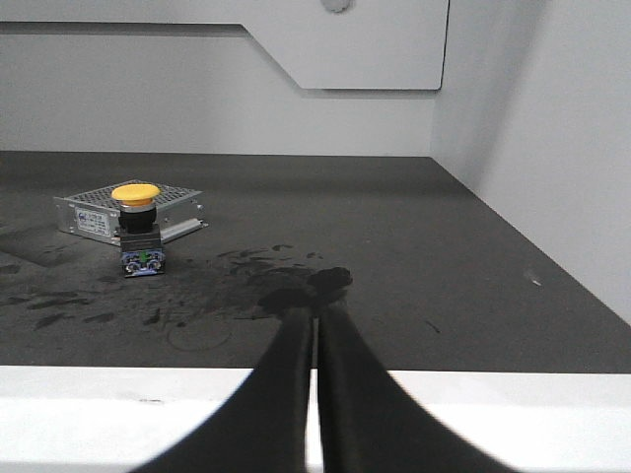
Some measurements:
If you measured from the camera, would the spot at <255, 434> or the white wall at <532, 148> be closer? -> spot at <255, 434>
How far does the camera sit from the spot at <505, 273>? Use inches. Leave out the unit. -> 17.6
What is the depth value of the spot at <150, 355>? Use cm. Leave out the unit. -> 32.0
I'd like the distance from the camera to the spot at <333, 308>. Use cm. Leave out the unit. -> 38.2
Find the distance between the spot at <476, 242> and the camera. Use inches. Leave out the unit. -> 20.5
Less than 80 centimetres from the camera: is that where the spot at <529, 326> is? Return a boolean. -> true
